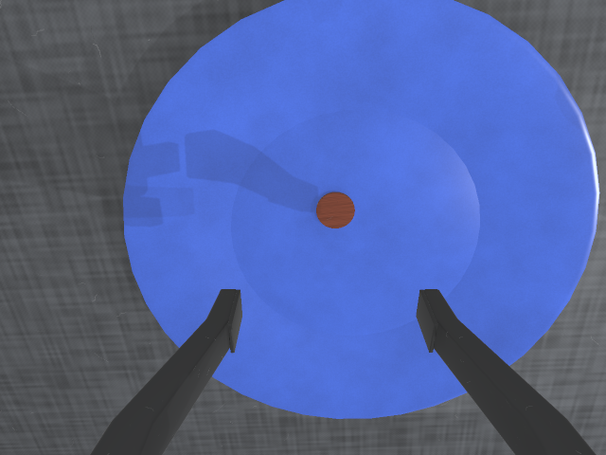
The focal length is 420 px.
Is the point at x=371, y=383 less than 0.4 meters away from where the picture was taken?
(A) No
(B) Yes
B
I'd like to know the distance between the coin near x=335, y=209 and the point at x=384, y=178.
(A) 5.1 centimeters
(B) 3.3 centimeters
B
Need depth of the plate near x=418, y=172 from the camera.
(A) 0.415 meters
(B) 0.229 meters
B
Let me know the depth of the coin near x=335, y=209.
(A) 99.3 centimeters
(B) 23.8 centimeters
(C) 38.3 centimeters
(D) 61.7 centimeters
B
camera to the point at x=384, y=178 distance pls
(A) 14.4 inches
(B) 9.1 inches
B
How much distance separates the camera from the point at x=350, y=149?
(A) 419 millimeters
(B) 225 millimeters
B
